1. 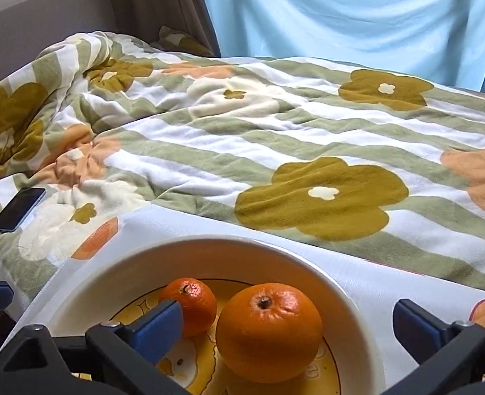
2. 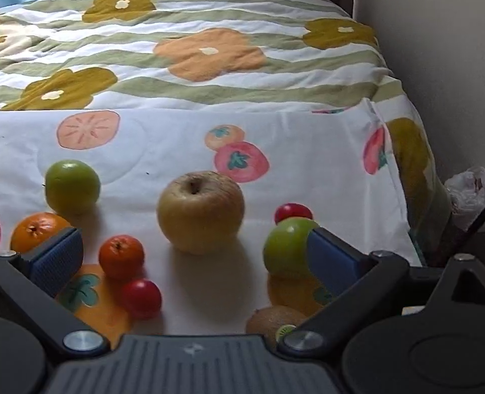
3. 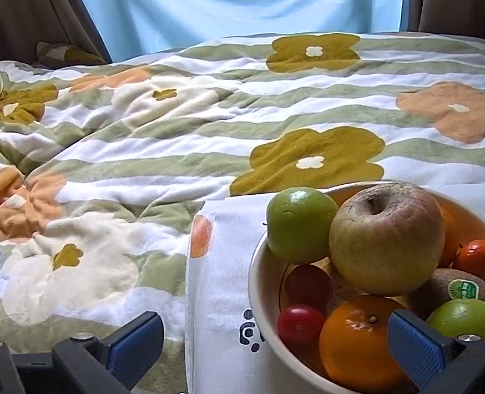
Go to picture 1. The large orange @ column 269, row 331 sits 163 mm from the camera.
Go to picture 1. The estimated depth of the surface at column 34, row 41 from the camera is 1015 mm.
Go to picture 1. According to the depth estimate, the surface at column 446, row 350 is 68 mm from the camera.
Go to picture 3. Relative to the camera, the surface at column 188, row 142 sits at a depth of 859 mm.
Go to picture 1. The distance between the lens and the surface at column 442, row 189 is 584 mm.
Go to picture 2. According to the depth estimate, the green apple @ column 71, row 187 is 316 mm from the camera.
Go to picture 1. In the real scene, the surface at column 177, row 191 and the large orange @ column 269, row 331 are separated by 528 mm, point to point.
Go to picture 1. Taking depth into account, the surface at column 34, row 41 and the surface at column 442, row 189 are 1327 mm apart.
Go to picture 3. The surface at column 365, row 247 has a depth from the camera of 221 mm.
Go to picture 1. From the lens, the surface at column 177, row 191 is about 668 mm away.
